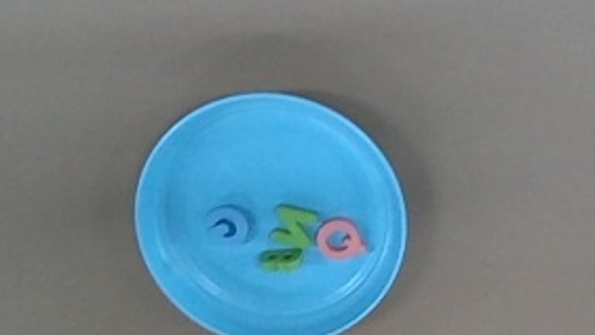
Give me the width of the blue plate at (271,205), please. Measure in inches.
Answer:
Approximately 7.8 inches
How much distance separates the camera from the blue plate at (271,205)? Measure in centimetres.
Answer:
Approximately 61.5 centimetres
